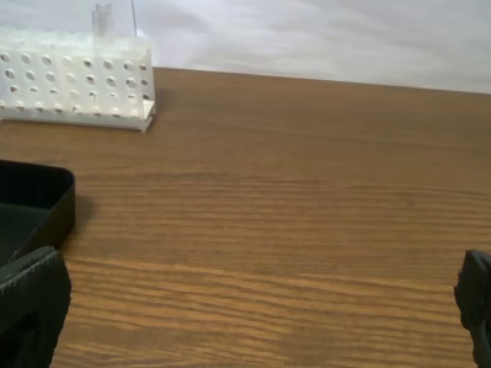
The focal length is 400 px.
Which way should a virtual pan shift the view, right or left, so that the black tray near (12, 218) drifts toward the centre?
Left

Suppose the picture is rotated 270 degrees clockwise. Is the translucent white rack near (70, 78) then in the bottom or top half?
Bottom

